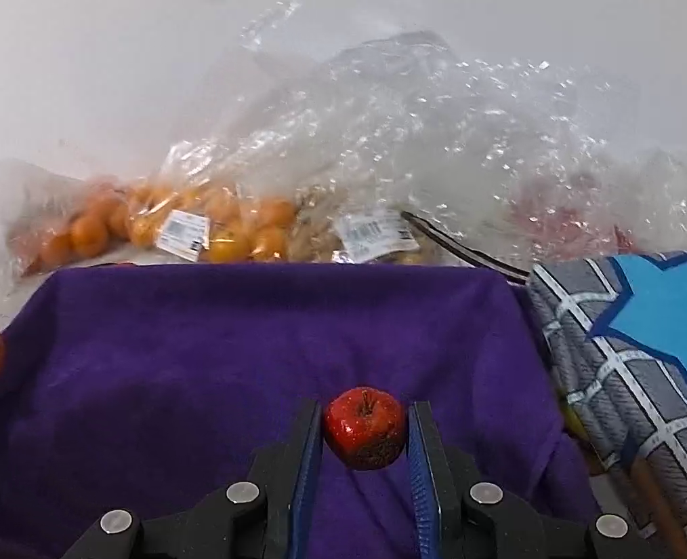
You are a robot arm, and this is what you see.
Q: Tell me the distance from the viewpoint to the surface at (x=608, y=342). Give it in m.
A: Somewhere near 0.168 meters.
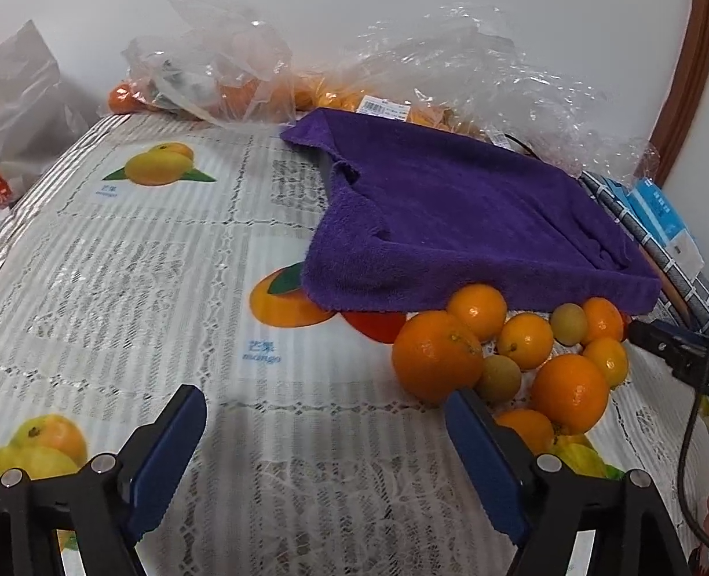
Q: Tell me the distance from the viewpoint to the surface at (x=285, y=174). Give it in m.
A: Somewhere near 0.266 meters.
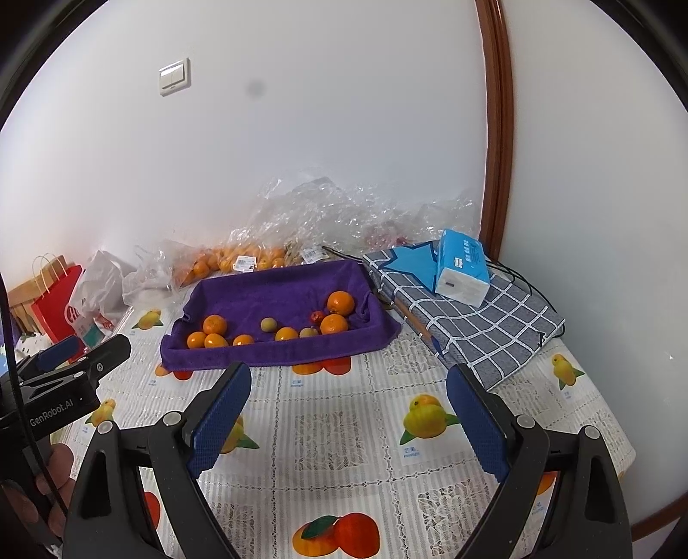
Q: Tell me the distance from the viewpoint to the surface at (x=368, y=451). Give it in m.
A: Somewhere near 0.250 meters.
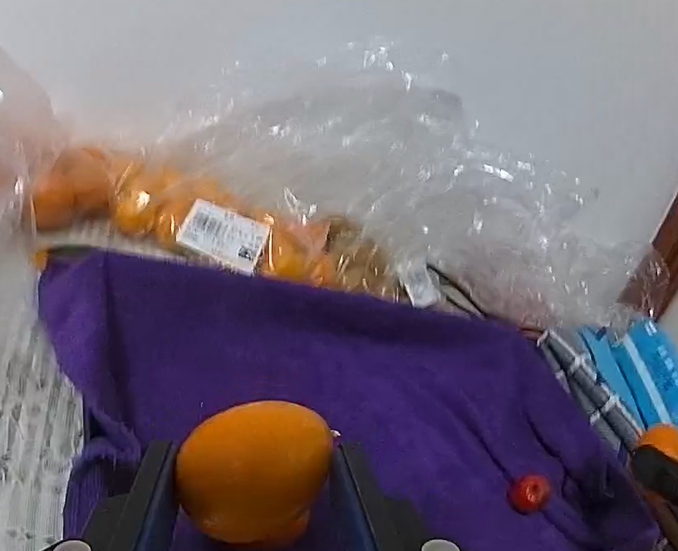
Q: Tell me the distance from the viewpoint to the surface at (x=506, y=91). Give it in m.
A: Somewhere near 0.482 meters.
